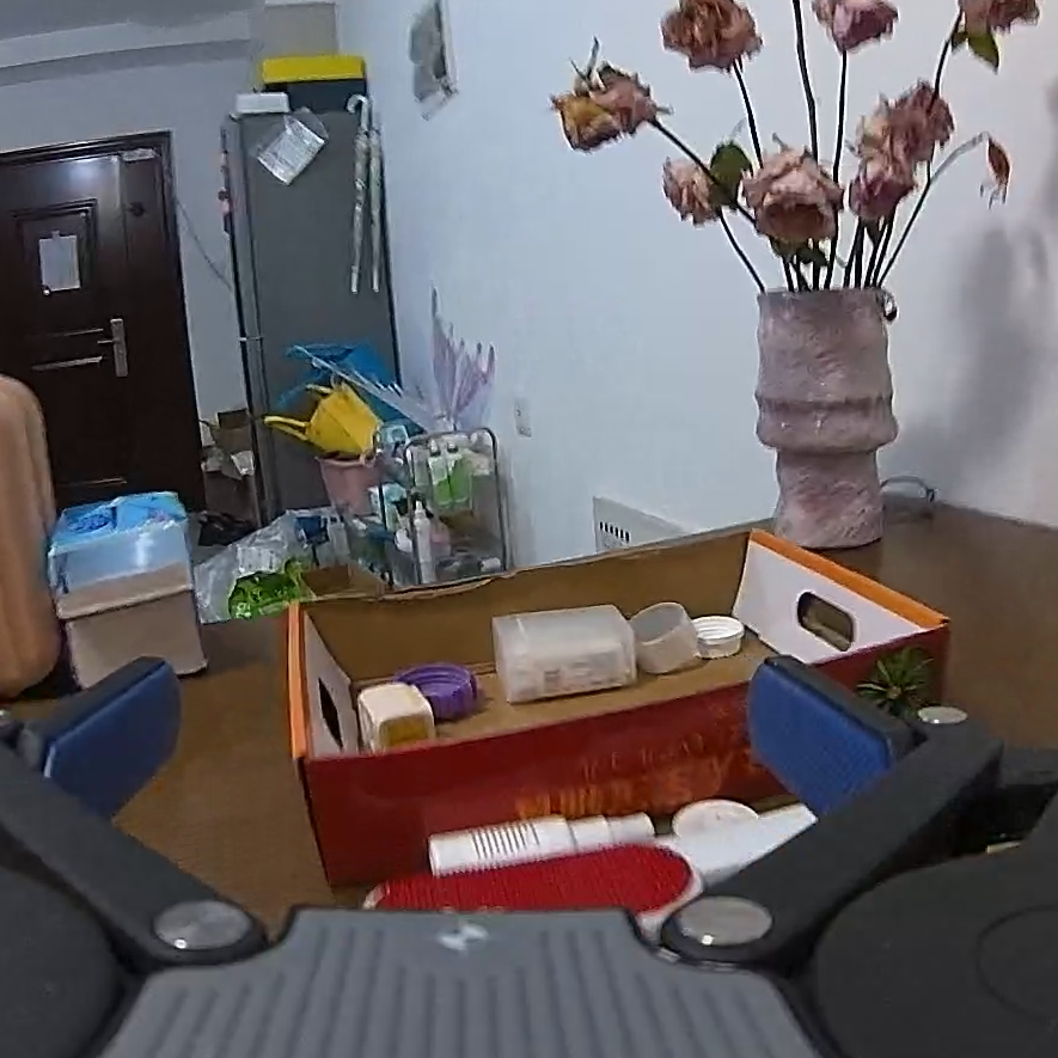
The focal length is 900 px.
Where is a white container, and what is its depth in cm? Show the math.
Location: (546, 653)
Edge pixels: (494, 661), (634, 641)
Span in the image = √((634 - 494)² + (661 - 641)²) = 141 px
Real span ≈ 8.8 cm
Depth = focal length · real span / span in the image = 900 · 8.8 / 141 = 56.2 cm
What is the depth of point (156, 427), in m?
4.729
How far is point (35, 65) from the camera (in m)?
4.102
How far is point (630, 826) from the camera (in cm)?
36.3
